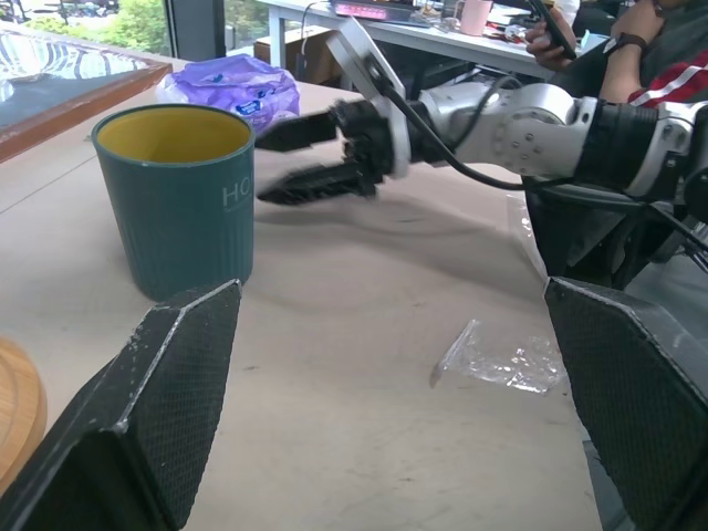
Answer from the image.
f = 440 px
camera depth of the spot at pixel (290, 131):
14.1 inches
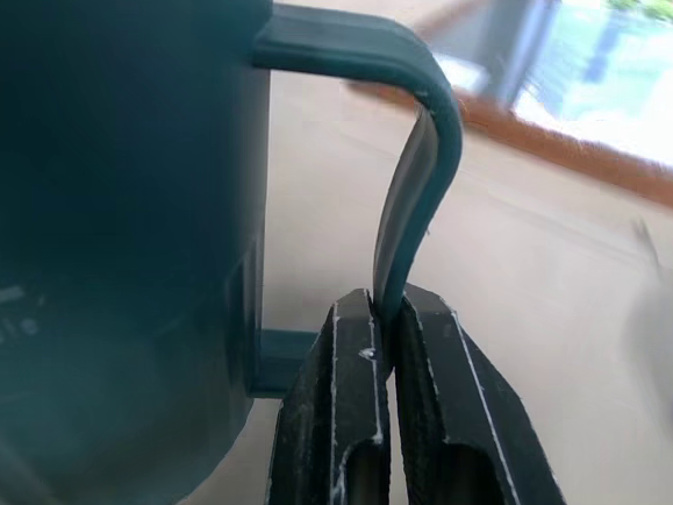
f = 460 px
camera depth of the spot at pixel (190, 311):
2.8 inches
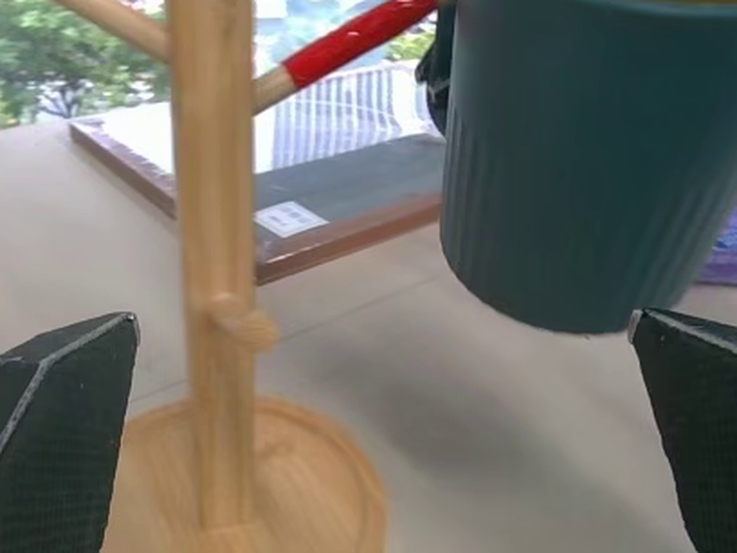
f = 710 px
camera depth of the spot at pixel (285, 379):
13.4 inches
